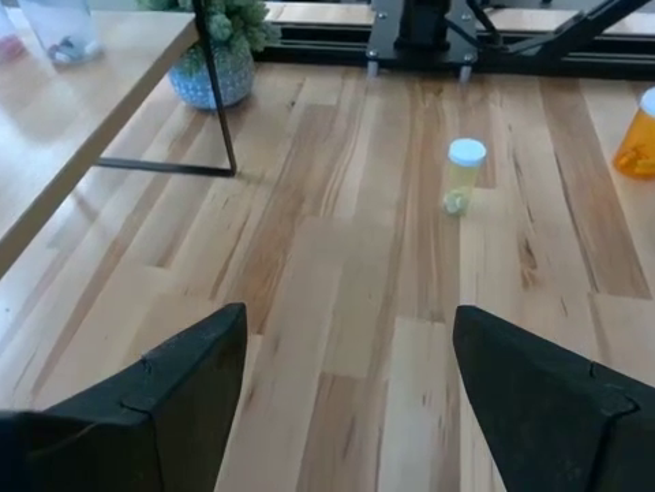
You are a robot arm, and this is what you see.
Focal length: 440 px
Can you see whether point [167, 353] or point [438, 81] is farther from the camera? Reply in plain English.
Probably point [438, 81].
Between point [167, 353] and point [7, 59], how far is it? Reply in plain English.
29.5 centimetres
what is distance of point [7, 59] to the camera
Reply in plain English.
Maybe 27.2 centimetres.
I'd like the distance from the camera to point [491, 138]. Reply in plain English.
Point [491, 138] sits about 43.3 centimetres away.
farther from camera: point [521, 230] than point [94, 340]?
yep
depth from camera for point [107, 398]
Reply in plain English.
Close to 6.0 centimetres.
